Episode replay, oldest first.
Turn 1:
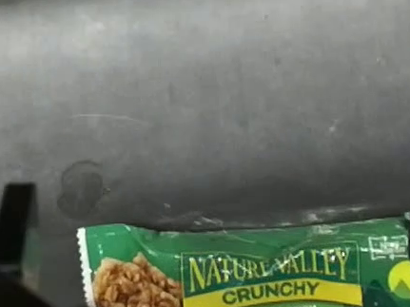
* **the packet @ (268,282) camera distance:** 26.3 cm
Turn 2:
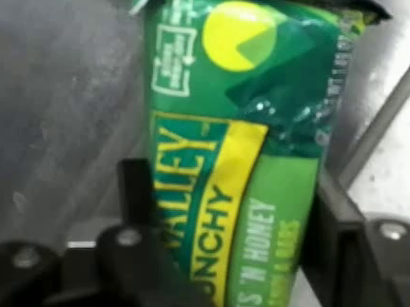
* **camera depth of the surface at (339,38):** 14.0 cm
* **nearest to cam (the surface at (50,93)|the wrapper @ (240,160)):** The wrapper @ (240,160)
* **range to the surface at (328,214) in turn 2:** 14.9 cm
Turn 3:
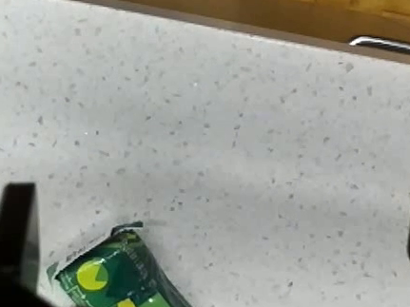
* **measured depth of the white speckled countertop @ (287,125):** 32.6 cm
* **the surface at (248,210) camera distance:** 33.8 cm
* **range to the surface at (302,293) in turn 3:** 35.7 cm
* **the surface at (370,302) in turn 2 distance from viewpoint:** 12.2 cm
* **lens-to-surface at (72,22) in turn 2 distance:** 33.3 cm
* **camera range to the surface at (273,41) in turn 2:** 13.7 cm
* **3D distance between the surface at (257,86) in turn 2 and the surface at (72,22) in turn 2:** 21.3 cm
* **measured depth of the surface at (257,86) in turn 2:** 14.0 cm
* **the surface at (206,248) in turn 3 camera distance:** 34.1 cm
